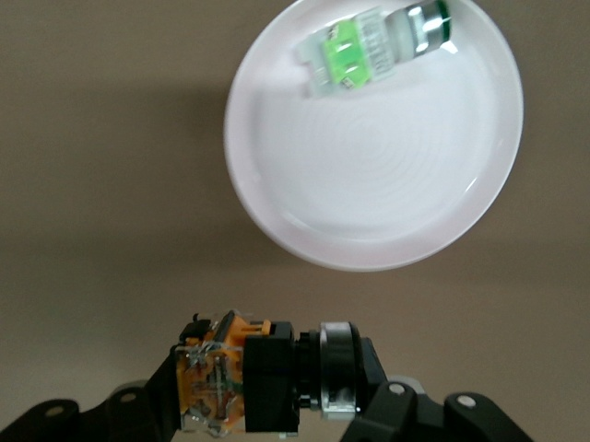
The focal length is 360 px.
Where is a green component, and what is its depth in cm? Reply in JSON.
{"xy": [343, 48], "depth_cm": 19.3}
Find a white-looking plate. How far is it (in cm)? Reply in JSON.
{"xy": [367, 179], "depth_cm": 25.2}
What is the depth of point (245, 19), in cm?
21.9
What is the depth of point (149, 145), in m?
0.255
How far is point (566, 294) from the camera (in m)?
0.280
